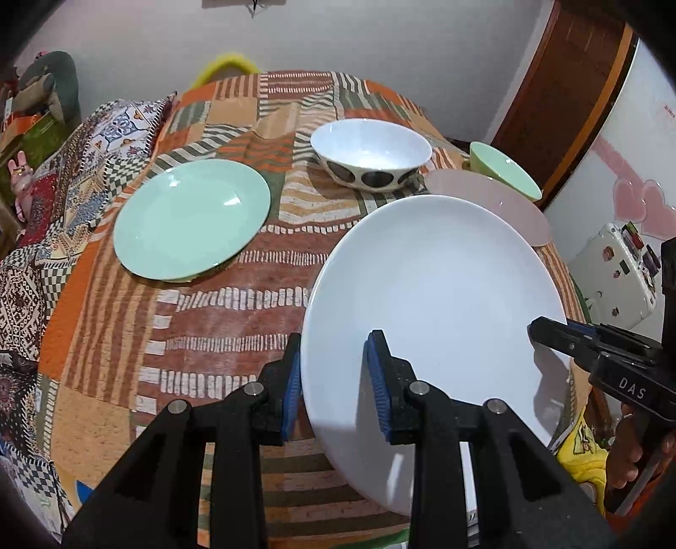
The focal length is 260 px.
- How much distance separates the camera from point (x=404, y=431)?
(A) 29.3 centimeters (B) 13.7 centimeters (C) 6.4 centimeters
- C
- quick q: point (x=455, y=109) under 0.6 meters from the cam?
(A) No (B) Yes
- A
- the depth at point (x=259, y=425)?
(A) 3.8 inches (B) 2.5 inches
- B
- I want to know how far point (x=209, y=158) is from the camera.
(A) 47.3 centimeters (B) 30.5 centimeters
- B
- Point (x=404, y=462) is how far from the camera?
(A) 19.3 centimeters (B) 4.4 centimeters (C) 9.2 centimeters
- C
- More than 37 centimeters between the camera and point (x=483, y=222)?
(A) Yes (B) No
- B
